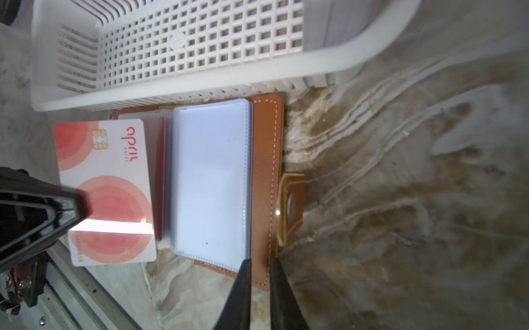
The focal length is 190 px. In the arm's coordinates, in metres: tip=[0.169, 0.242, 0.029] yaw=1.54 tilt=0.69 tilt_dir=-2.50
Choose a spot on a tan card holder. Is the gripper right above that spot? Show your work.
Tan card holder: pixel (266, 142)
Spot straight below the gripper: (266, 261)
Error right in the image ~ 0.000 m
Error up in the image ~ 0.062 m
Image right, in the arm's axes = (cos(yaw), sin(yaw)) = (cos(1.54), sin(1.54)) = (0.031, 1.000)
Image up, in the arm's axes = (-sin(yaw), cos(yaw)) = (-1.000, 0.031)
Move = error right * image right + error up * image up = 0.000 * (0.031, 1.000) + 0.062 * (-1.000, 0.031) = (-0.062, 0.002) m
Goal = tip + move = (0.169, 0.242) + (-0.062, 0.002) = (0.107, 0.244) m
Distance to move = sqrt((-0.062)**2 + 0.002**2) = 0.062 m
Lined up (within 0.02 m)? 0.062 >= 0.02, so no
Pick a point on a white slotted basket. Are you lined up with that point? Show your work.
White slotted basket: pixel (172, 43)
Spot straight below the gripper: (266, 261)
Error right in the image ~ -0.077 m
Error up in the image ~ 0.140 m
Image right, in the arm's axes = (cos(yaw), sin(yaw)) = (cos(1.54), sin(1.54)) = (0.031, 1.000)
Image up, in the arm's axes = (-sin(yaw), cos(yaw)) = (-1.000, 0.031)
Move = error right * image right + error up * image up = -0.077 * (0.031, 1.000) + 0.140 * (-1.000, 0.031) = (-0.142, -0.073) m
Goal = tip + move = (0.169, 0.242) + (-0.142, -0.073) = (0.027, 0.169) m
Distance to move = sqrt((-0.142)**2 + (-0.073)**2) = 0.160 m
Lined up (within 0.02 m)? 0.160 >= 0.02, so no
